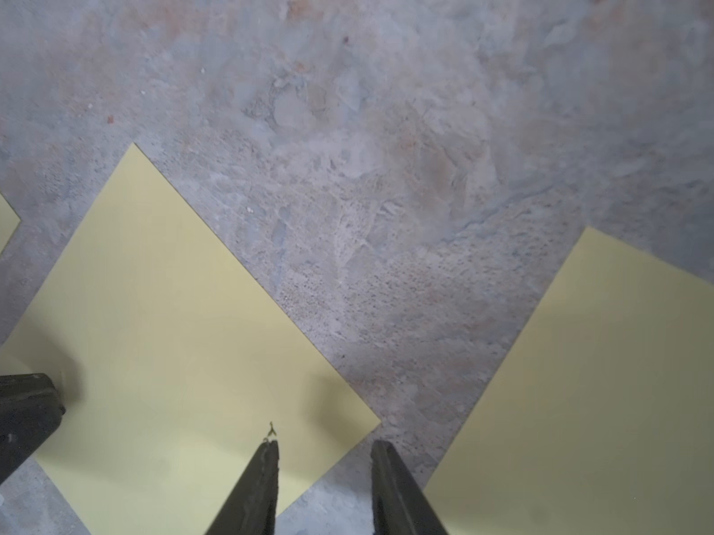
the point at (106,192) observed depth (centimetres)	12
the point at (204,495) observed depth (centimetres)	12
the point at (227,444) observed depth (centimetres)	12
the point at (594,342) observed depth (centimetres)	10
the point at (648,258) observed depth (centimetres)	10
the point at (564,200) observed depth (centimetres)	10
